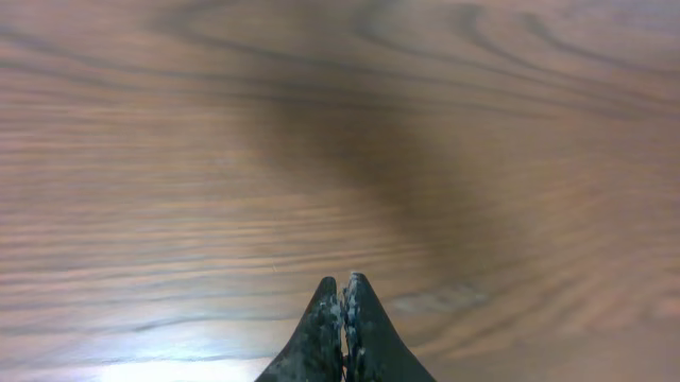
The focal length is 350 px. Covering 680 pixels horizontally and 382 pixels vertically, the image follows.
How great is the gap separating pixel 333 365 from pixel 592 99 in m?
0.37

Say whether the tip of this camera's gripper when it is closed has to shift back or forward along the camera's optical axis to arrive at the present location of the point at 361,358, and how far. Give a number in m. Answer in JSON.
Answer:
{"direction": "back", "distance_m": 0.034}

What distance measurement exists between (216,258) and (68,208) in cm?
9.0

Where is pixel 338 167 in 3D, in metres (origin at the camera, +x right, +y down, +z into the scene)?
(0.001, -0.016, 0.248)

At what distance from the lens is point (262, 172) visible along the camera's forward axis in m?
0.23

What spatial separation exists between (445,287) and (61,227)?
0.26 m

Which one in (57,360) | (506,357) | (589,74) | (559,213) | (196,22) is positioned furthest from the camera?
(589,74)

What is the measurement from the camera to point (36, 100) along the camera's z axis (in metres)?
0.20

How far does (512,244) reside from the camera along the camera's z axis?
28.2cm

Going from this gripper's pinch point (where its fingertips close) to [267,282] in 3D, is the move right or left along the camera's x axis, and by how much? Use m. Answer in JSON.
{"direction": "left", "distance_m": 0.046}

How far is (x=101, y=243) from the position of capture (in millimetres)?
205

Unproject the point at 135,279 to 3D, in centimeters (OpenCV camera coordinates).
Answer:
(-12.3, 5.5, 20.8)

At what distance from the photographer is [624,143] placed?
0.32 meters

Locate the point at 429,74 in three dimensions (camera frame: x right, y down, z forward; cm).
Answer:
(7.4, -9.1, 27.3)

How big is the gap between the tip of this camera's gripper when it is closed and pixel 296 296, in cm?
14.5

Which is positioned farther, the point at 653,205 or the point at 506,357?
the point at 653,205

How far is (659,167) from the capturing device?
334mm

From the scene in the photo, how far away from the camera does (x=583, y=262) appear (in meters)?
0.30

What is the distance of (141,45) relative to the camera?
0.721 ft

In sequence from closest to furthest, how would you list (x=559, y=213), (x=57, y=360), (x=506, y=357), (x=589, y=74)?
(x=57, y=360), (x=506, y=357), (x=559, y=213), (x=589, y=74)

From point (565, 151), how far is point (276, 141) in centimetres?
25.4

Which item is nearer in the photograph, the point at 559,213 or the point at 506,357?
the point at 506,357

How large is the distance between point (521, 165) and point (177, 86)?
0.893ft

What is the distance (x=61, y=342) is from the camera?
196 mm

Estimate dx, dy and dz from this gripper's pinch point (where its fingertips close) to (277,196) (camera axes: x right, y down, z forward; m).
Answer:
(-0.040, -0.030, 0.140)

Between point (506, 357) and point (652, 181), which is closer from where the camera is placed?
point (506, 357)

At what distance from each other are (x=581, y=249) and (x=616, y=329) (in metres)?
0.08
